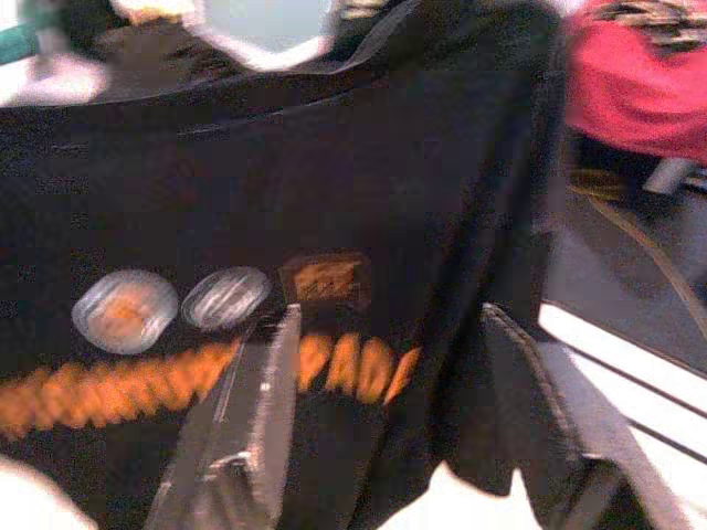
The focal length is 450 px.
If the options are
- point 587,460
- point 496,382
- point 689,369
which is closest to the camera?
point 587,460

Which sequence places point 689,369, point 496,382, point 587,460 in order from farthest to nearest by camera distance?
point 689,369
point 496,382
point 587,460

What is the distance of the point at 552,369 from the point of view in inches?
3.30

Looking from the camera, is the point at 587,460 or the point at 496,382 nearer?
the point at 587,460

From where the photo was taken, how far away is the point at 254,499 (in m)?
0.071

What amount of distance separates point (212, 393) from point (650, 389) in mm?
1121

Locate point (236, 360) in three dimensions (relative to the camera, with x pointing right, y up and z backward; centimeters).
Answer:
(-2.2, -1.9, -8.6)

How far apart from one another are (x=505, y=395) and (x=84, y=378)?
8.64 inches

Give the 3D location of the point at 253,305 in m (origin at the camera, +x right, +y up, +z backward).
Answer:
(-0.048, -0.023, -0.220)

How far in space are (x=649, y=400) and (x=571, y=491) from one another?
1.081 metres

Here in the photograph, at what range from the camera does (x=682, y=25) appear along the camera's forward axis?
1205mm

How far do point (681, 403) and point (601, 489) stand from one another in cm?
111.9

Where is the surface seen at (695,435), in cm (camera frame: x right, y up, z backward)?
(69.0, -35.5, -89.9)

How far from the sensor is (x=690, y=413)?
36.34 inches

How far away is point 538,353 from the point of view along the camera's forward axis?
8.8cm

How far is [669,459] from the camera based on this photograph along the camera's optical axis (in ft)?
2.812

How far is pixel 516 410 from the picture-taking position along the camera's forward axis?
0.089 m

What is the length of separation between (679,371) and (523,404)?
115.1 centimetres

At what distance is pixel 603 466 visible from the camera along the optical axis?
68mm

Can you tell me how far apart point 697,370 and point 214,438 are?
1227 millimetres

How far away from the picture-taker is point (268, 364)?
8.4 cm
